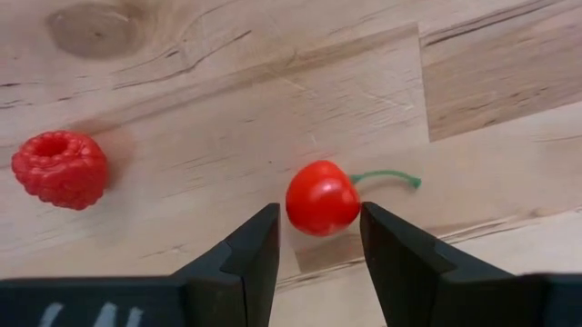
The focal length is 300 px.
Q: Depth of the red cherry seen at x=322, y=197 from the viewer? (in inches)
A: 4.1 inches.
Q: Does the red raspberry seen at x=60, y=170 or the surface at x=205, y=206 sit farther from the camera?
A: The surface at x=205, y=206.
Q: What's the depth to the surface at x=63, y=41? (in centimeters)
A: 9.2 centimeters.
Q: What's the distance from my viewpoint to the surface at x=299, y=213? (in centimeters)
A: 10.6 centimeters.
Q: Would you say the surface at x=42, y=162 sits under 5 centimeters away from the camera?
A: No.
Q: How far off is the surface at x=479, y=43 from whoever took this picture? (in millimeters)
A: 104 millimeters.
